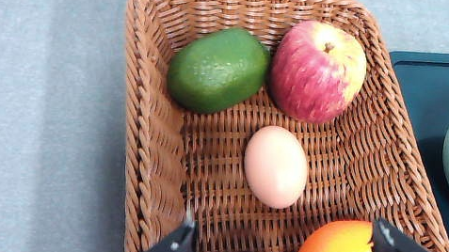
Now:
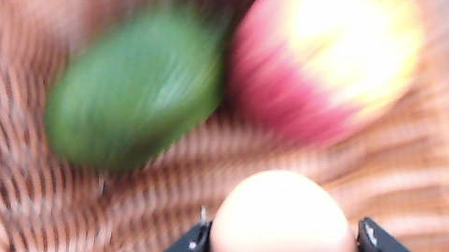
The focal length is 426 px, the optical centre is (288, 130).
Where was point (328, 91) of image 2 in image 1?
[328, 70]
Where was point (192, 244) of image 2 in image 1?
on the gripper
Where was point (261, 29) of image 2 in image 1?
[293, 37]
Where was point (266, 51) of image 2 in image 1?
[296, 46]
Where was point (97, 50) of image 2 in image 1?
[202, 38]
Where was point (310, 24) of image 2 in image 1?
[319, 39]
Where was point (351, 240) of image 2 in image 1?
moved
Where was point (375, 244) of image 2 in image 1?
on the gripper
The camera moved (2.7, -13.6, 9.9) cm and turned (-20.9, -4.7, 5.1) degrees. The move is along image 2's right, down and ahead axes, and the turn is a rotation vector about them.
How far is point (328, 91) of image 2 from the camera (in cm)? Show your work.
Same point in image 1: (328, 70)
Lens distortion: small
Without the rotation = (328, 70) rotated by (20.9, 4.7, -5.1) degrees = (358, -113)
Parallax in y = -113 − 91 = -204 px
Pixels from centre = -113 − 130 = -243 px
Depth = (focal length × move down − pixels from centre × move ahead) / parallax = (426 × (-13.6) − (-243) × 9.9) / (-204) = (-5793.6 − (-2405.7)) / (-204) = -3387.9 / (-204) = 16.6 cm
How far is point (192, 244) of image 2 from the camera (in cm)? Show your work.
Same point in image 1: it moves with the camera, so can't triangulate
Depth ≈ 10.8 cm
